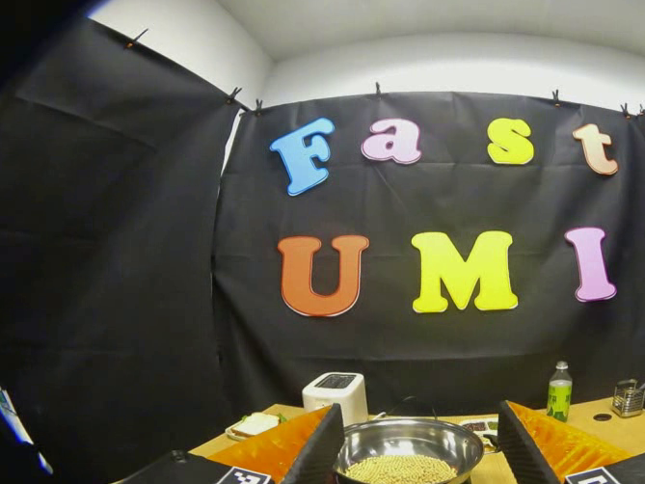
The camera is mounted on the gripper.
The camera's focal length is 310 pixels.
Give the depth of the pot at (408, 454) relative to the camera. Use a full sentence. The camera sees the pot at (408, 454) at a depth of 45.1 centimeters.
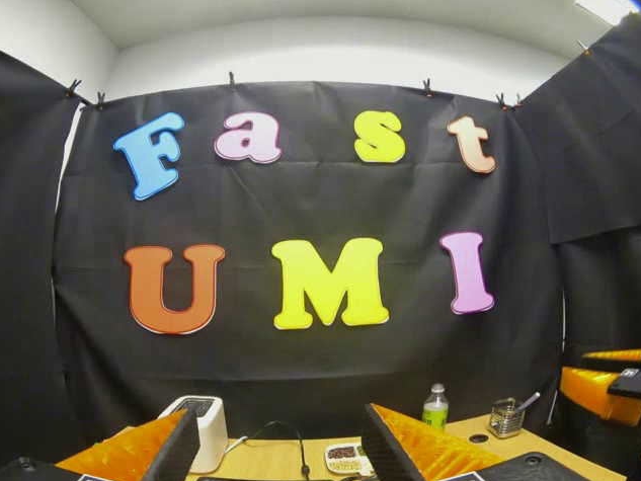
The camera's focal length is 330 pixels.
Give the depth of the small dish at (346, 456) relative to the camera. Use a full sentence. The camera sees the small dish at (346, 456) at a depth of 62.1 centimeters.
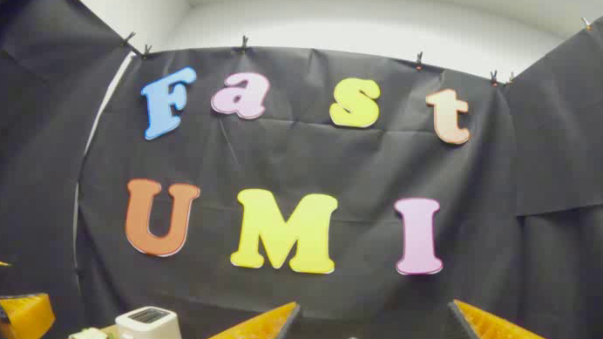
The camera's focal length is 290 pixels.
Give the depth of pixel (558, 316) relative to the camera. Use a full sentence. The camera sees pixel (558, 316) at a depth of 46.6 centimeters.
